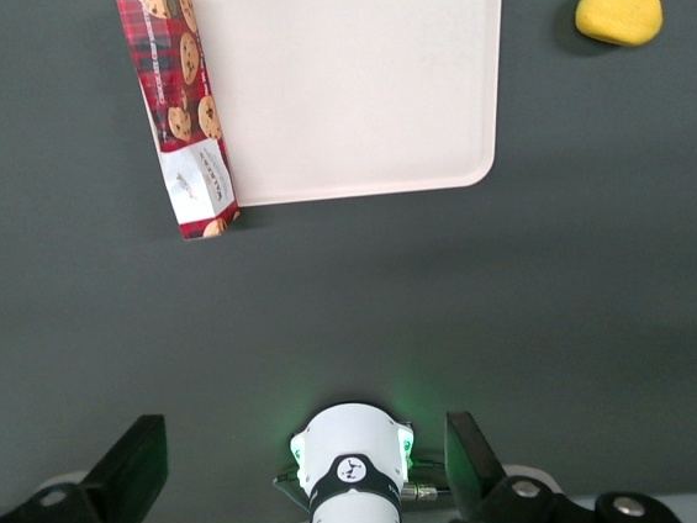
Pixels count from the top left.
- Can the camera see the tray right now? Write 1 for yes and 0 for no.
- 1
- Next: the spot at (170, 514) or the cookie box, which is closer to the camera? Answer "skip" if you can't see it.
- The cookie box.
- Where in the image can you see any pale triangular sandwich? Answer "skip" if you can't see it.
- skip
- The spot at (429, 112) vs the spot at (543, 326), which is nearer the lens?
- The spot at (429, 112).
